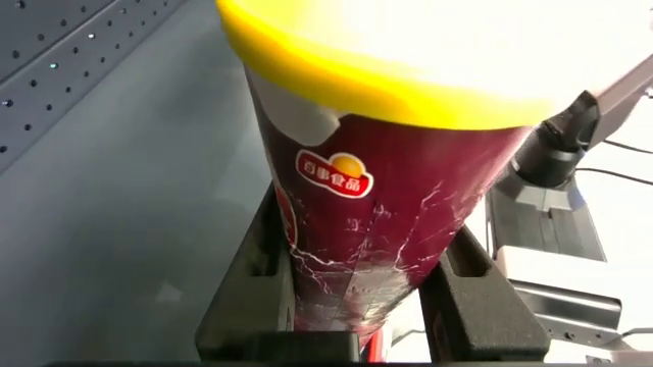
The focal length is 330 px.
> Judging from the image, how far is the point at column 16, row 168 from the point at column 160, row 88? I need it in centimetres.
~13.2 cm
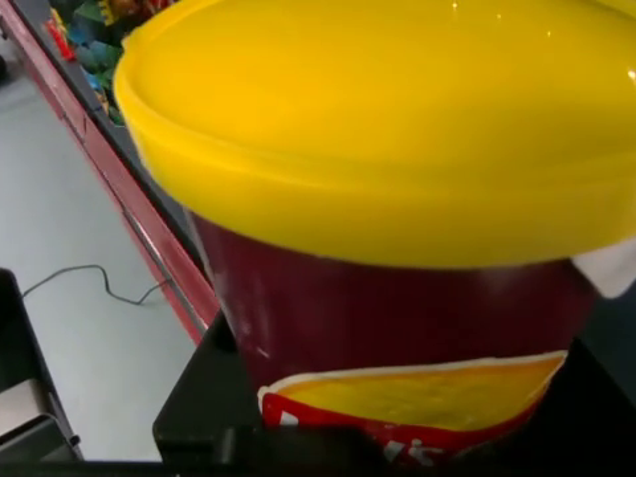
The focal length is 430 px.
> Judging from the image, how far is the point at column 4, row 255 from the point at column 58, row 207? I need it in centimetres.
~25.3 cm
